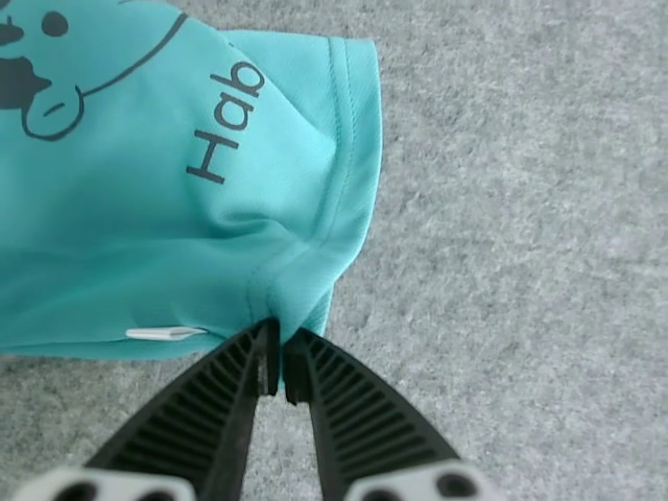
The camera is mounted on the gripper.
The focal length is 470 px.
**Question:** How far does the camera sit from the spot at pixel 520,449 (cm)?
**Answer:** 19.5 centimetres

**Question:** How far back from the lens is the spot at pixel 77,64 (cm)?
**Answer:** 17.3 centimetres

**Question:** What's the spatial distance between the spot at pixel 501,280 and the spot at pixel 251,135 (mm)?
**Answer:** 119 millimetres

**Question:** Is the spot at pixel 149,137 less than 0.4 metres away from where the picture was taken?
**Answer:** Yes

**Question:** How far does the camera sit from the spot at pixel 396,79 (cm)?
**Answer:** 20.9 centimetres

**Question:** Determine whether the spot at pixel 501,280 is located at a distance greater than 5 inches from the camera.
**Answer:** Yes

